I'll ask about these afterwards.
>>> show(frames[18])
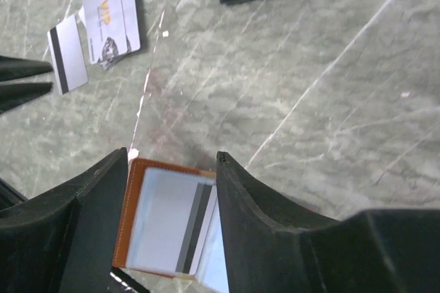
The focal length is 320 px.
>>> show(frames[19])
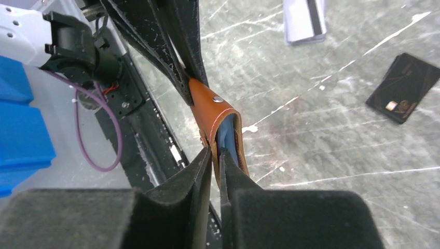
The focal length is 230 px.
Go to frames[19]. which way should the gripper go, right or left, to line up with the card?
right
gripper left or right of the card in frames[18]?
right
